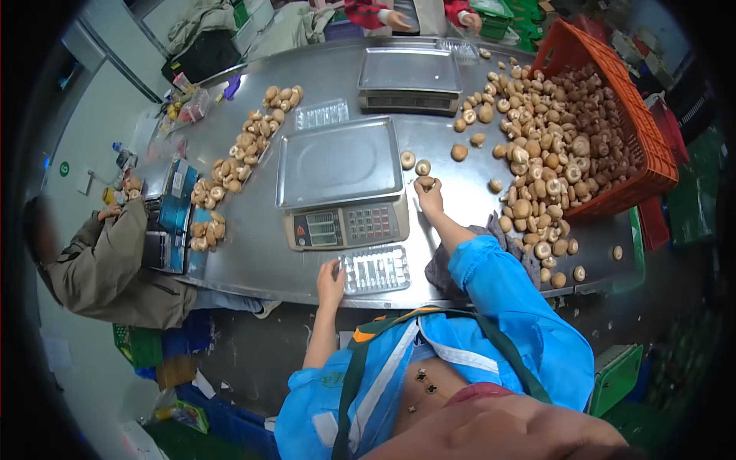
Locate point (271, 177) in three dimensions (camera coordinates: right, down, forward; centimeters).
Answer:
(-36.5, -15.9, 75.3)

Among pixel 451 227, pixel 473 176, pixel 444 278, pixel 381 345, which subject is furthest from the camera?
pixel 473 176

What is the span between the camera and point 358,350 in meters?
0.298

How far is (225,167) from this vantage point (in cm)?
70.2

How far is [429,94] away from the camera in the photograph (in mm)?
672

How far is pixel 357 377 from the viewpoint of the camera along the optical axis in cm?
23.6

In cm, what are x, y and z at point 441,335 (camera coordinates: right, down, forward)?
(8.3, 14.1, 26.5)

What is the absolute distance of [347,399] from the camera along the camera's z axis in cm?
20.0

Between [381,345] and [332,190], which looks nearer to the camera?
[381,345]

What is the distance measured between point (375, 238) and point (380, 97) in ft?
1.523

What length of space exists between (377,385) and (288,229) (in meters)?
0.523

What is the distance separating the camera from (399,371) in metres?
0.213

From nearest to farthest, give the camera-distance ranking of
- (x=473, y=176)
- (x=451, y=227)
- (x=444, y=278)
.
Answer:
(x=451, y=227), (x=444, y=278), (x=473, y=176)

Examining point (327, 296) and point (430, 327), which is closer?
point (430, 327)

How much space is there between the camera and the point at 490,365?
0.183 meters

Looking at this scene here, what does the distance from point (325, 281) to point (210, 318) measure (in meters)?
1.720

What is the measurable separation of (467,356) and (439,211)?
0.378 m

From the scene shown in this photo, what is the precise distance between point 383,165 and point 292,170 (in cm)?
25.6

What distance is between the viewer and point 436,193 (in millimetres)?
590

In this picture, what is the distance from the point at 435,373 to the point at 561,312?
194.0cm

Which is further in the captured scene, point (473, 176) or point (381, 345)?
point (473, 176)

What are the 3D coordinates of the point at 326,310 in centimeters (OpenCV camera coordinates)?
(-11.1, 19.5, 49.2)

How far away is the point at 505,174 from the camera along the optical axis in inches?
26.71
